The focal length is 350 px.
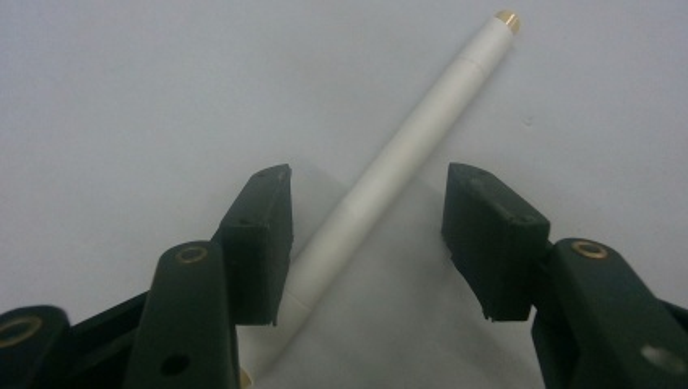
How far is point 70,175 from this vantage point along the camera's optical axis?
0.113 metres

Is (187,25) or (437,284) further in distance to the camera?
(187,25)

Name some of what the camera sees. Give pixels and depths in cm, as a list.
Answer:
- white pen (396, 153): 10.5 cm

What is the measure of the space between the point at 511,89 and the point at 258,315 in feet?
0.363

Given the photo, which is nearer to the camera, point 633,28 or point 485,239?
point 485,239

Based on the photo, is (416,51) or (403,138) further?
(416,51)

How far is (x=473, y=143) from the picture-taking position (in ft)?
0.382

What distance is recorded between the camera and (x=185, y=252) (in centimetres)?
6.7

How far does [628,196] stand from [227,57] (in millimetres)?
143

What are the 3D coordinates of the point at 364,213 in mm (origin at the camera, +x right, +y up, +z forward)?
(6, -5, 100)

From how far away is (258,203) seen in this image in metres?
0.076

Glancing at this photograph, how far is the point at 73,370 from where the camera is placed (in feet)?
0.172

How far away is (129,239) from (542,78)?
5.82 inches

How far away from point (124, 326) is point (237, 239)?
24 millimetres

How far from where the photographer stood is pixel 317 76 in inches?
4.93

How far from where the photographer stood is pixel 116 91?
0.405 feet

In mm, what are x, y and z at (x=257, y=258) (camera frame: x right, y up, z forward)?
(-17, -12, 68)

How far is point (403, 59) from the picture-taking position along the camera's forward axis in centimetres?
12.7
